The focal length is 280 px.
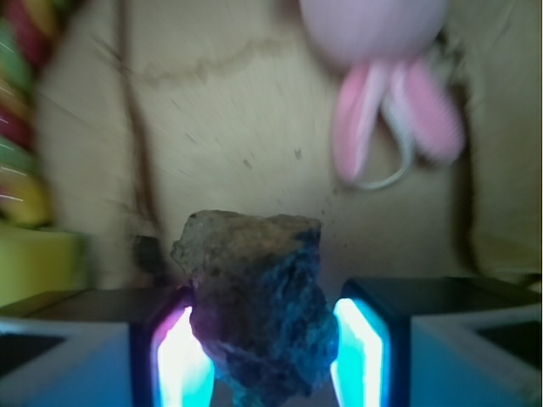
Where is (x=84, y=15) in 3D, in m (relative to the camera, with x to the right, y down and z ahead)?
(-0.067, -0.074, 0.099)

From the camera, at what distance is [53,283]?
0.09 metres

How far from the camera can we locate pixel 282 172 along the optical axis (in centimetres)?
9.8

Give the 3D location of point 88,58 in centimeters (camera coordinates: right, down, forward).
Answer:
(-6.5, -5.7, 10.2)

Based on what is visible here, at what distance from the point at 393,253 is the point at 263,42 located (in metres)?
0.09

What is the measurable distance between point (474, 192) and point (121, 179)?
0.12 meters

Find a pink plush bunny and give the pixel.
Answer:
(381,76)

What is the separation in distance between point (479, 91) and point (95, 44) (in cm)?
14.0

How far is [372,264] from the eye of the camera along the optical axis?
0.10m

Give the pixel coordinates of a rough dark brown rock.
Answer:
[254, 298]

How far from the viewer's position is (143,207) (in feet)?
0.34

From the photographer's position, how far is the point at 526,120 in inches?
3.38

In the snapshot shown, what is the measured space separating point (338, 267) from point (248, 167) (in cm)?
4.7

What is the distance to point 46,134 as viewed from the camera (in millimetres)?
107

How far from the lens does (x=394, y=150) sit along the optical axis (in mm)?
93

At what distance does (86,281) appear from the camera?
106 mm
